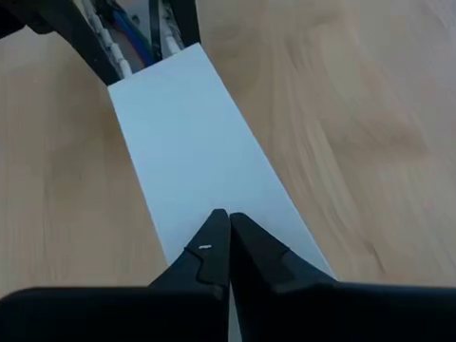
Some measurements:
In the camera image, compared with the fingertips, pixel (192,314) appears lower.
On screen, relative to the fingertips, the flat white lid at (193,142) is higher.
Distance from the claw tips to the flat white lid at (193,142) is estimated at 3 cm.
